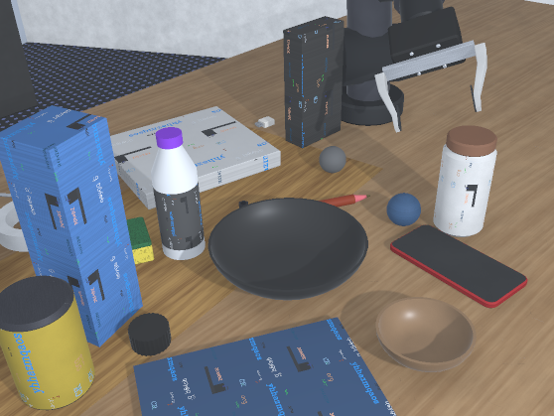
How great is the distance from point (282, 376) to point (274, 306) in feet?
0.367

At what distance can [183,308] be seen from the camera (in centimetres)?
69.8

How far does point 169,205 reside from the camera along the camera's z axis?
729 millimetres

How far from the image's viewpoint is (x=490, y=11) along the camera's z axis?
1.589m

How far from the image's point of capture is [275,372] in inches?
23.77

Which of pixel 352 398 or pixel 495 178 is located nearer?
pixel 352 398

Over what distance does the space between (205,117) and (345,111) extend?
9.33 inches

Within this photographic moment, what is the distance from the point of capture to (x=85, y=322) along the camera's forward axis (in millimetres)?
636

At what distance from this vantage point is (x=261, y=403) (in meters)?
0.573

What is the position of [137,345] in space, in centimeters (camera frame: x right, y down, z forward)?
(-14.3, 14.0, 63.2)

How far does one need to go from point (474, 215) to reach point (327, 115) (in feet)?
1.091

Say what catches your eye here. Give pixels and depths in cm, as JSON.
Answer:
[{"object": "cap", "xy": [149, 334], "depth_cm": 63.4}, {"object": "ball", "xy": [332, 159], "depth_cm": 91.7}, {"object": "bowl", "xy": [425, 334], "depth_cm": 65.2}]

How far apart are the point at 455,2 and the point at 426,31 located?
92.8 cm

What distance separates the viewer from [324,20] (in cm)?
96.7

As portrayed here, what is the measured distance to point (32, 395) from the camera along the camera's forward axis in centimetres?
56.6

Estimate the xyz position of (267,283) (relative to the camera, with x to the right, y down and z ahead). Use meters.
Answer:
(-0.011, 0.087, 0.725)

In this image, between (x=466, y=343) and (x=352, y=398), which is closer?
(x=352, y=398)
